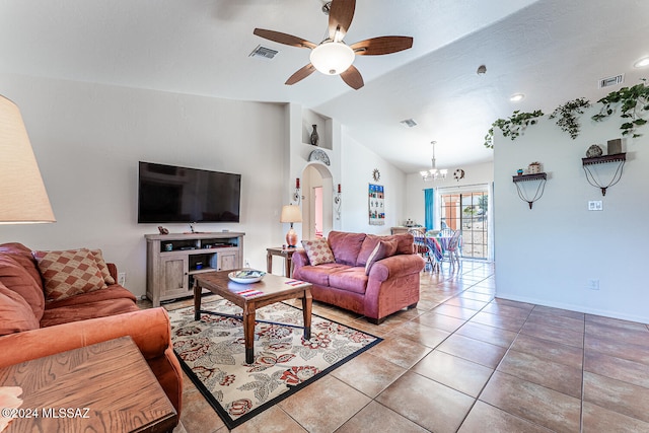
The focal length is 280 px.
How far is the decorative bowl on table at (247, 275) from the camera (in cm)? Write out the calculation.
Endpoints: (228, 276), (264, 276)
Actual span ≈ 35.1 cm
Span in the image = 264 - 228 = 36 px
Depth = focal length · actual span / span in the image = 280 · 35.1 / 36 = 273.0 cm
